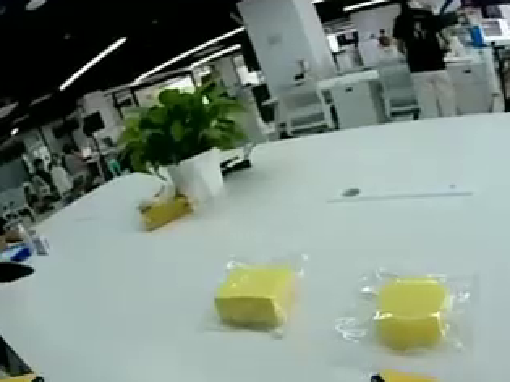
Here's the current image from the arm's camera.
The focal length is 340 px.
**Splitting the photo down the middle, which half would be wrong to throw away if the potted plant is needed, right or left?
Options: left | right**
left

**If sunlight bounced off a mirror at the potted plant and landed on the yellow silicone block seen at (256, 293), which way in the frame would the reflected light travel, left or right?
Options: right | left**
right

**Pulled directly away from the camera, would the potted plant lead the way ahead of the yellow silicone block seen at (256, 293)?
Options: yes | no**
yes

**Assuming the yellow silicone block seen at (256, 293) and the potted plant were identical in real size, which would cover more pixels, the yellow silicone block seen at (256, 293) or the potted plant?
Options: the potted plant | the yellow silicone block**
the yellow silicone block

